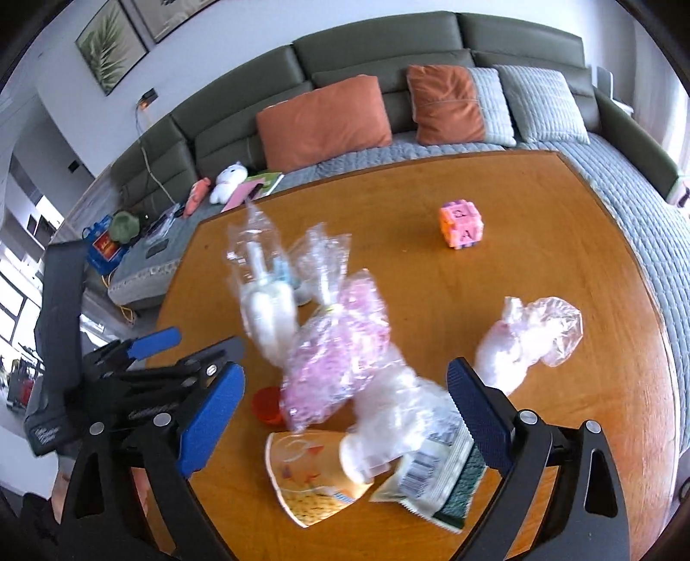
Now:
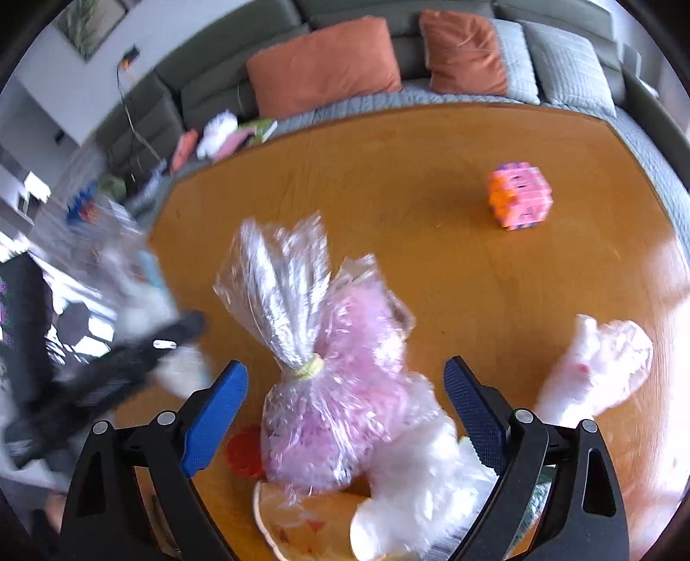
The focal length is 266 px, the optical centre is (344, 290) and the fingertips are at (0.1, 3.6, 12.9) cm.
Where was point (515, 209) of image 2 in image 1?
[455, 232]
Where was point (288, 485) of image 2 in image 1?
[298, 412]
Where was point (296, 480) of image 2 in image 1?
[301, 405]
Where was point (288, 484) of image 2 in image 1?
[298, 411]
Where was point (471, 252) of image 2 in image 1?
[427, 266]
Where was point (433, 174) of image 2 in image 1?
[405, 216]
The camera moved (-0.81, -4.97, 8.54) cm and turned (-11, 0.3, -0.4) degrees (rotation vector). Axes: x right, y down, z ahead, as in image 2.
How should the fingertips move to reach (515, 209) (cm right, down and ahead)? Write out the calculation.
Same point in image 1: (455, 232)
Lens distortion: too large to triangulate
Depth: about 15.7 cm
Right of the camera: about 12.4 cm
Down from the camera: about -5.9 cm
Offset = (right, down, depth) - fingertips = (12.4, -5.9, 15.7) - (0.1, 3.6, 12.9) = (12.3, -9.5, 2.8) cm
Between the fingers? no
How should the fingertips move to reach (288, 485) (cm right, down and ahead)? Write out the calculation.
Same point in image 1: (298, 412)
Lens distortion: too large to triangulate
Depth: about 11.3 cm
Right of the camera: about -3.1 cm
Down from the camera: about 10.5 cm
Offset = (right, down, depth) - fingertips = (-3.1, 10.5, 11.3) - (0.1, 3.6, 12.9) = (-3.2, 6.9, -1.6) cm
Between the fingers? no
